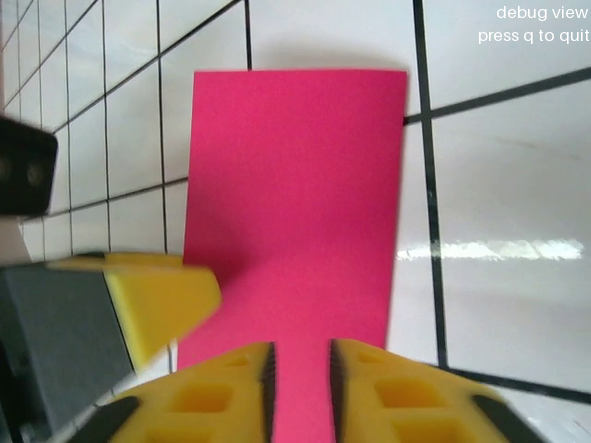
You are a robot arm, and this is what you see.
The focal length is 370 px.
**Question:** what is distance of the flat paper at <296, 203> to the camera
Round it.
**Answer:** 6 in from the camera.

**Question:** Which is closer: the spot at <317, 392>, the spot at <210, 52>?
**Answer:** the spot at <317, 392>

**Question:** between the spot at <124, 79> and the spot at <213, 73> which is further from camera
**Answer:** the spot at <124, 79>

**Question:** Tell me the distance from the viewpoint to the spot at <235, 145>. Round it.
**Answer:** Around 6 in.

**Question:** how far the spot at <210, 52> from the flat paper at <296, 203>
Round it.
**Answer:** That's roughly 5 in.

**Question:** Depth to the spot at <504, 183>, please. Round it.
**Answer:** I'd estimate 5 in.

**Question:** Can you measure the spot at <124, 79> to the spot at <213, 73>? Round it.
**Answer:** Roughly 8 in in a straight line.

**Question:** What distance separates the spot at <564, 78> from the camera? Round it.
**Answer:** The depth is 5 in.

